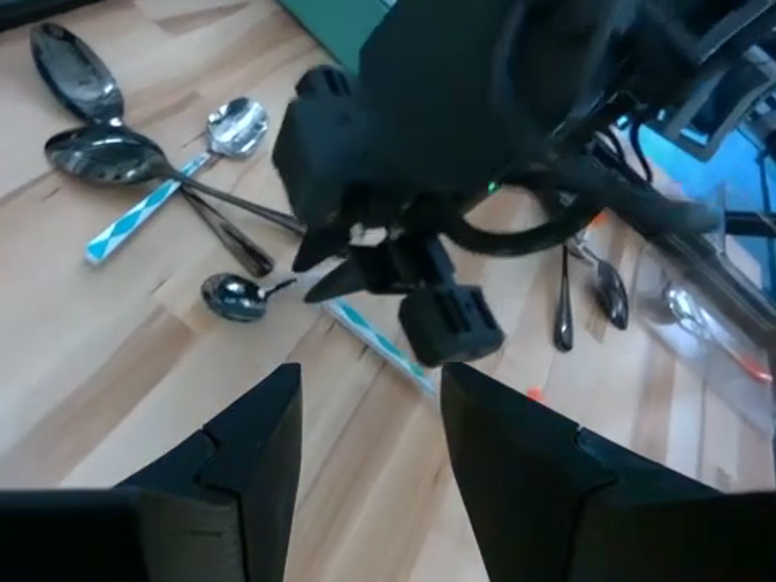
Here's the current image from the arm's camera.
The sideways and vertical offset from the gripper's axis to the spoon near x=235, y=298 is 6.4cm left and 5.2cm down.
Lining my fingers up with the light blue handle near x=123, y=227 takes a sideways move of 12.3cm left.
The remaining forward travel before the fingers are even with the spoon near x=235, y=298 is 19.5cm.
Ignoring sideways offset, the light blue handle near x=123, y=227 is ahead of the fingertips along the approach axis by 19.0cm.
